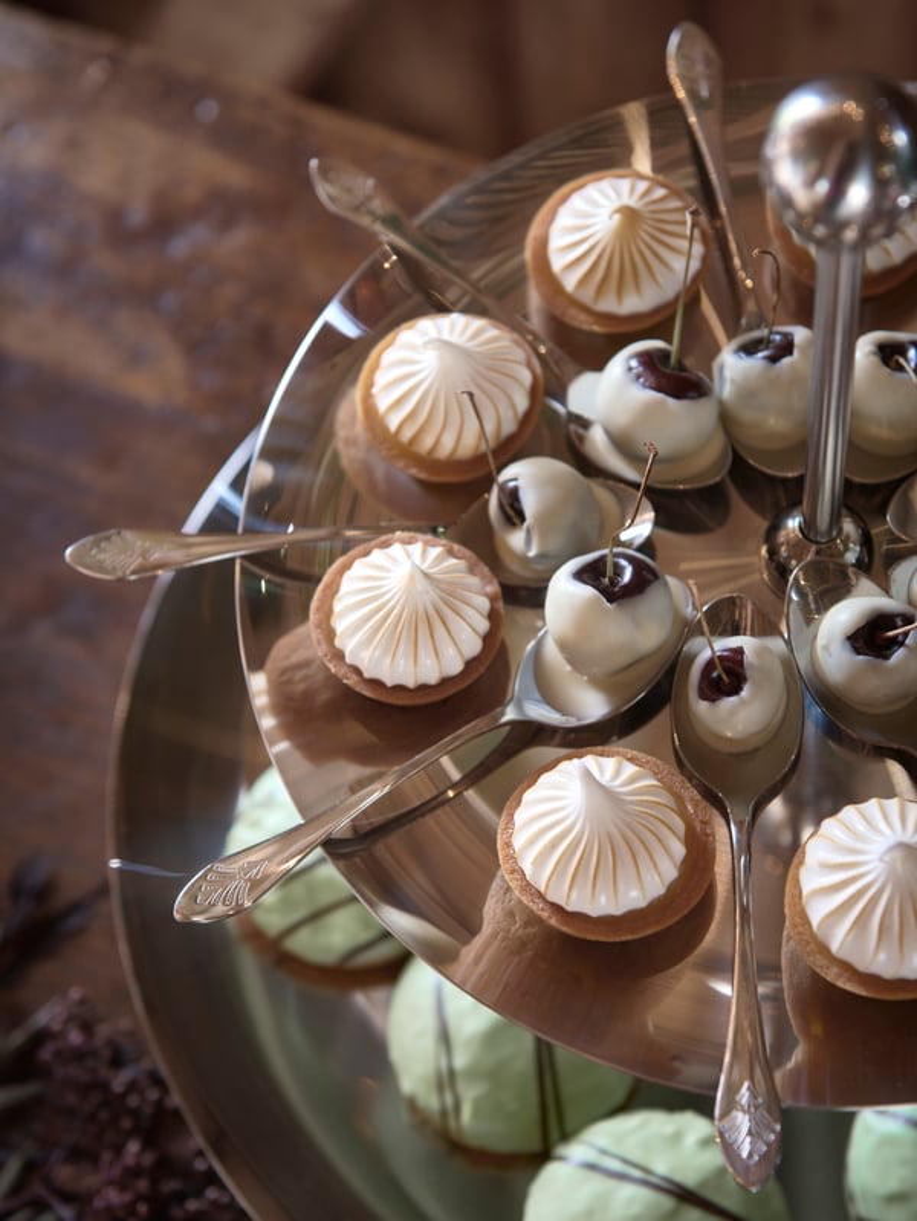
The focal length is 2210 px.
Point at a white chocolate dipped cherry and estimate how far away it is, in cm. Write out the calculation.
Pixel: (547, 514)
Opposite edges: (489, 520), (621, 508)
Size in the image = sqrt((621 - 489)^2 + (520 - 508)^2) = 133 px
True size ≈ 2.9 cm
Depth = focal length * true size / size in the image = 2210 * 2.9 / 133 = 48.2 cm
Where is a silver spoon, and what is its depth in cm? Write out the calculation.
Pixel: (740, 810)
Opposite edges: (731, 595), (749, 1186)
Size in the image = sqrt((749 - 731)^2 + (1186 - 595)^2) = 591 px
True size ≈ 12.2 cm
Depth = focal length * true size / size in the image = 2210 * 12.2 / 591 = 45.6 cm
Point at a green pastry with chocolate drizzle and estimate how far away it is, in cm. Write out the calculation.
Pixel: (489, 1072)
Opposite edges: (388, 1020), (587, 1120)
Size in the image = sqrt((587 - 388)^2 + (1120 - 1020)^2) = 223 px
True size ≈ 5.8 cm
Depth = focal length * true size / size in the image = 2210 * 5.8 / 223 = 57.5 cm
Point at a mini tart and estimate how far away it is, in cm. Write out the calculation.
Pixel: (599, 848)
Opposite edges: (497, 836), (714, 850)
Size in the image = sqrt((714 - 497)^2 + (850 - 836)^2) = 217 px
True size ≈ 4.5 cm
Depth = focal length * true size / size in the image = 2210 * 4.5 / 217 = 45.8 cm
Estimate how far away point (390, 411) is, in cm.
52.0
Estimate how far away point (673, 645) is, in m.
0.478
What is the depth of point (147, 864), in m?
0.615
